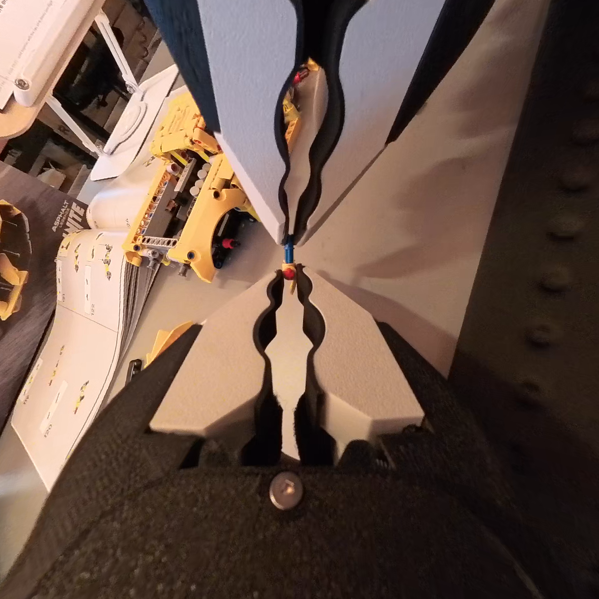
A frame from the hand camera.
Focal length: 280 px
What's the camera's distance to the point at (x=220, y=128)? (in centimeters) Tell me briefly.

The distance from the camera to the point at (x=220, y=128) is 9.0 centimeters.

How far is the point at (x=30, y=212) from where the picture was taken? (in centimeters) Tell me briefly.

The depth of the point at (x=30, y=212) is 36.8 centimeters.

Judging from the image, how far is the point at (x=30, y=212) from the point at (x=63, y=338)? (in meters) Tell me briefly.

Between the point at (x=30, y=212) and the point at (x=63, y=338), the distance is 0.182 meters.

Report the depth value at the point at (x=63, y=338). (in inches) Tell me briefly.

From the lens, the point at (x=63, y=338) is about 13.4 inches away.

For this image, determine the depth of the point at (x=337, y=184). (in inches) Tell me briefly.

From the lens, the point at (x=337, y=184) is about 4.4 inches away.

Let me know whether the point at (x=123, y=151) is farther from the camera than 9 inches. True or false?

true

